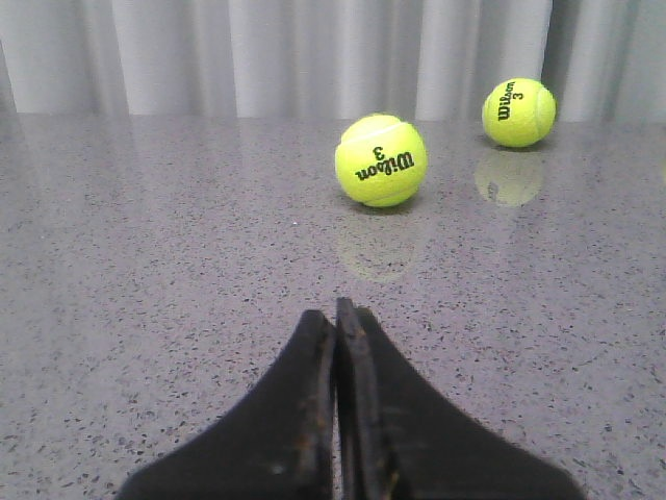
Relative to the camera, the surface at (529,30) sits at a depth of 0.590 metres.
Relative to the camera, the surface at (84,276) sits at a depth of 0.300 metres.
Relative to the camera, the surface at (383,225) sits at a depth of 0.358 metres.
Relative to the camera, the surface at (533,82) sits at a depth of 0.498 metres.
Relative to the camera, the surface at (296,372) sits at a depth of 0.091 metres.
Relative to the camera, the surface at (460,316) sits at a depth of 0.259 metres.
